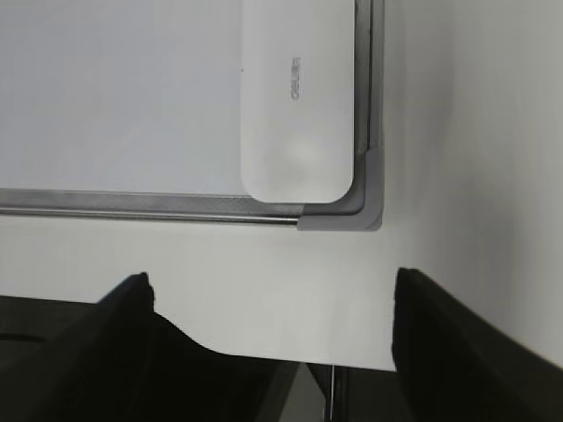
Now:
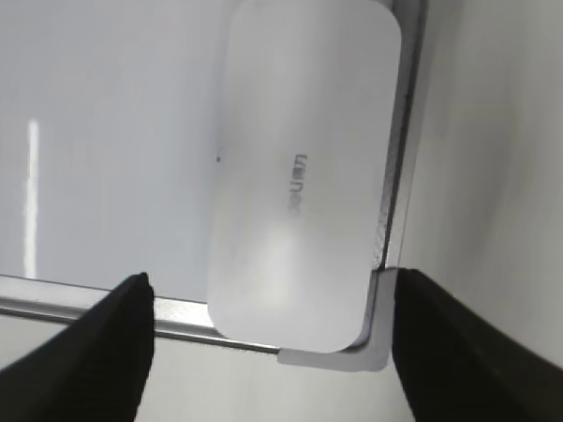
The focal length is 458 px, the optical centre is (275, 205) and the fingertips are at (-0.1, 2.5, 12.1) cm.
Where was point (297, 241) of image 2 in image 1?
[299, 119]
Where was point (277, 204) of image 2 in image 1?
[282, 93]
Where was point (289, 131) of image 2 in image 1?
[286, 41]
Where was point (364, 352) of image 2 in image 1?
[361, 215]
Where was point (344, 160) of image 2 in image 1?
[327, 56]
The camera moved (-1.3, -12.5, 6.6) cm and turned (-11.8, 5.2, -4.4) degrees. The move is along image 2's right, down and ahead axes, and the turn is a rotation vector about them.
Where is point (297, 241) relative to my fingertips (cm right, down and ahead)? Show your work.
Match in image 1: (299, 119)
Lens distortion: small
Without the rotation = (299, 119) rotated by (11.8, -5.2, 4.4) degrees = (268, 17)
Shift in y = 17 − 241 = -224 px
Pixels from centre = 17 − 205 = -188 px
Depth = (focal length × move down − pixels from centre × move ahead) / shift = (458 × (-12.5) − (-188) × 6.6) / (-224) = (-5725 − (-1240.8)) / (-224) = -4484.2 / (-224) = 20.0 cm
Right of the camera = (x − centre x) × depth / focal length = (297 − 275) × 20.0 / 458 = 1.0 cm
Down from the camera = (y − centre y) × depth / focal length = (241 − 205) × 20.0 / 458 = 1.6 cm
Offset = (right, down, depth) − fingertips = (1.0, 1.6, 20.0) − (-0.1, 2.5, 12.1) = (1.1, -0.9, 7.9) cm
Is that point where the fingertips would close? no
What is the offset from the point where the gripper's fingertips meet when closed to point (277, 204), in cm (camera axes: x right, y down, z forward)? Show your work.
Match in image 1: (282, 93)
Lens distortion: small
Without the rotation = (282, 93) rotated by (11.8, -5.2, 4.4) degrees = (252, -15)
Shift in y = -15 − 204 = -219 px
Pixels from centre = -15 − 205 = -220 px
Depth = (focal length × move down − pixels from centre × move ahead) / shift = (458 × (-12.5) − (-220) × 6.6) / (-219) = (-5725 − (-1452)) / (-219) = -4273 / (-219) = 19.5 cm
Right of the camera = (x − centre x) × depth / focal length = (277 − 275) × 19.5 / 458 = 0.1 cm
Down from the camera = (y − centre y) × depth / focal length = (204 − 205) × 19.5 / 458 = 0.0 cm
Offset = (right, down, depth) − fingertips = (0.1, 0.0, 19.5) − (-0.1, 2.5, 12.1) = (0.2, -2.5, 7.4) cm
Is that point where the fingertips would close? no
